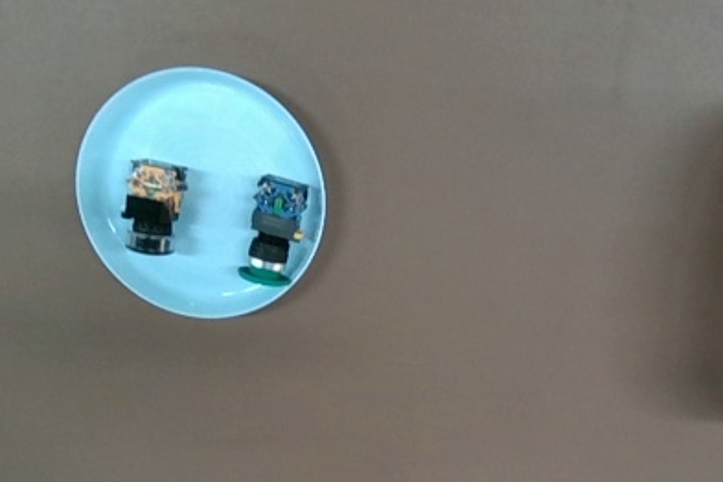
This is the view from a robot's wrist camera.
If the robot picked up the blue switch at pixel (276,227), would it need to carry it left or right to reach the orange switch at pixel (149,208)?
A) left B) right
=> A
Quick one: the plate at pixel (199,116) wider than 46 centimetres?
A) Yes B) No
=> B
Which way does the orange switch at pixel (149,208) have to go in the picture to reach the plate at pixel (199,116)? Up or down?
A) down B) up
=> B
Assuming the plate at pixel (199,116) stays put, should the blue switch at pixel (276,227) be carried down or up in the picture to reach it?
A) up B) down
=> A
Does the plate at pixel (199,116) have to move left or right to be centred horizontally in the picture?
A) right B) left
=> A
